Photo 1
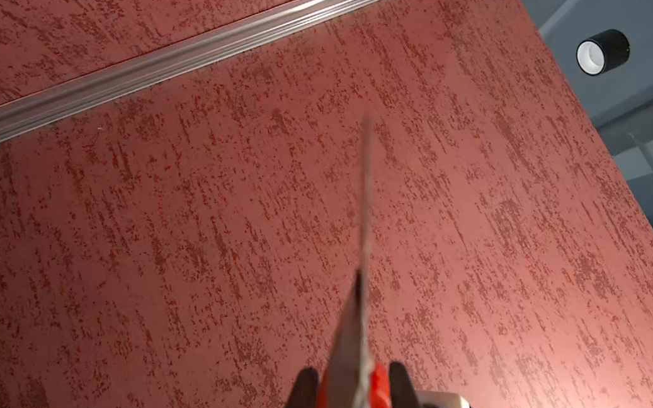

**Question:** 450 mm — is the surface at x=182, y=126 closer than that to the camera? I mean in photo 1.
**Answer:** no

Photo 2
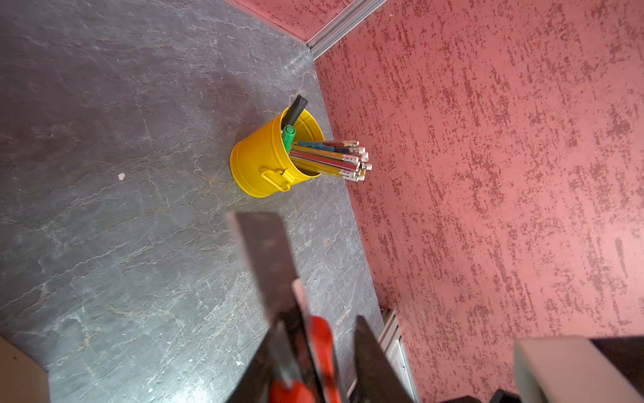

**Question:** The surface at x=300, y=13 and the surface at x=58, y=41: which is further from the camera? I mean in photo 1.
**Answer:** surface at x=300, y=13

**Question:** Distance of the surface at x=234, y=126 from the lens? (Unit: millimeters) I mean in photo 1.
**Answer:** 646

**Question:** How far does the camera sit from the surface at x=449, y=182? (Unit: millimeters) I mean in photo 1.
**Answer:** 654

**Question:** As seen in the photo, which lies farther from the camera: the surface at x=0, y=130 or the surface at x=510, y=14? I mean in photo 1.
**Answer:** surface at x=510, y=14

